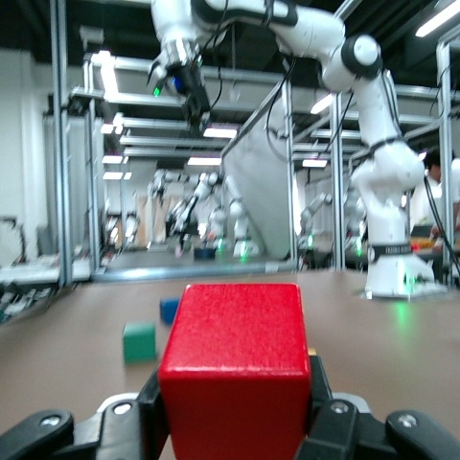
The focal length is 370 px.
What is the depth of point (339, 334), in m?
0.705
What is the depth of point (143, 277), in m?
2.056
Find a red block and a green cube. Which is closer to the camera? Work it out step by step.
Red block: at (236, 380), depth ≈ 10.9 cm
Green cube: at (138, 335), depth ≈ 59.5 cm
Depths: 10.9 < 59.5
Closer: red block
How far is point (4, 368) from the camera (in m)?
0.581
